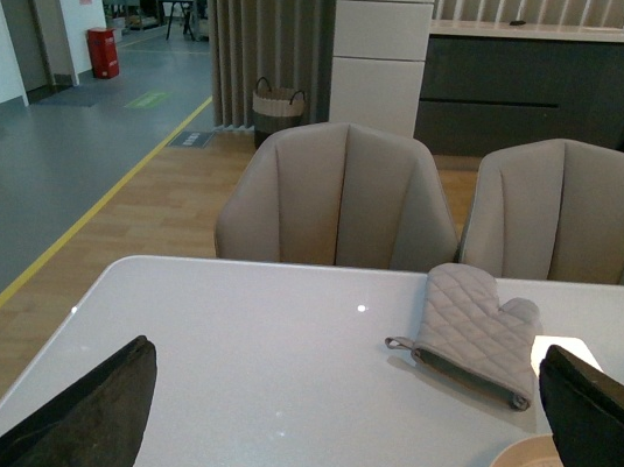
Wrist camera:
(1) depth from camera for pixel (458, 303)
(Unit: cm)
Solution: 65.8 centimetres
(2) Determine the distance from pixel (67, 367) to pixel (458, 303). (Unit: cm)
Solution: 52.7 centimetres
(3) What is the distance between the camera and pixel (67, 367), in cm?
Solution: 56.3 centimetres
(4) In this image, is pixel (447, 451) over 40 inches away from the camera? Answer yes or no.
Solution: no
